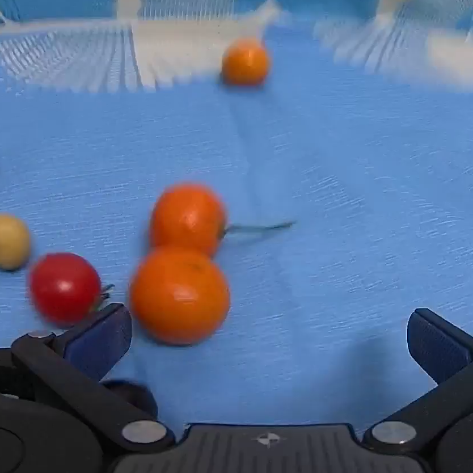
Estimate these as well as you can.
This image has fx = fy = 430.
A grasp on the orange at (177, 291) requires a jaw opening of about 3.7 cm.
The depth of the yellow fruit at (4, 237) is 16.2 cm.
